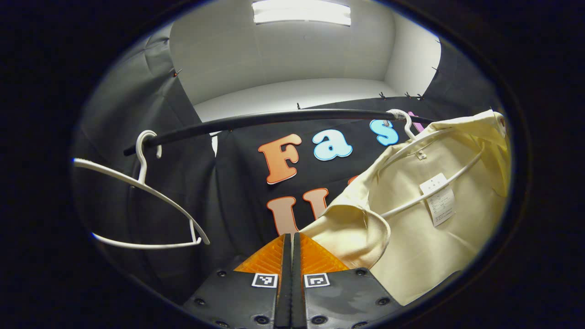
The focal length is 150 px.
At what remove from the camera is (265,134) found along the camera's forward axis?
101.8 centimetres

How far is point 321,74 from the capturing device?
1.773 m

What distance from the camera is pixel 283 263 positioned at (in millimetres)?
82

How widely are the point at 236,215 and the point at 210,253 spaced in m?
0.311

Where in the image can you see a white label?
(438, 198)

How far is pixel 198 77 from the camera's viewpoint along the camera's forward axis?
1273 mm

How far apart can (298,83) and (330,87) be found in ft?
1.497

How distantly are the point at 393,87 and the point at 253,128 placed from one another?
2.402 m

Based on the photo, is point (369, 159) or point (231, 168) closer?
point (369, 159)

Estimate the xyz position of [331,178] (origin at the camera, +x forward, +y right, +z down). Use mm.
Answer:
(786, 219, 77)

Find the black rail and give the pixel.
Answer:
(274, 118)

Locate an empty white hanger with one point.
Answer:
[141,201]

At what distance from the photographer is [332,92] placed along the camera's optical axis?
162.1 cm

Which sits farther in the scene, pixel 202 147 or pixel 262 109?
pixel 262 109

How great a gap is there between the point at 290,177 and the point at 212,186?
1.673 feet

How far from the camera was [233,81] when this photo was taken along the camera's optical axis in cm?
159.7

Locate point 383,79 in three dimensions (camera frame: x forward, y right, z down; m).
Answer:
(1.809, 1.658, -1.795)

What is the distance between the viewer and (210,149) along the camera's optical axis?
96.7 centimetres

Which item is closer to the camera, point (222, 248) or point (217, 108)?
point (222, 248)

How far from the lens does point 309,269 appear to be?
0.074m
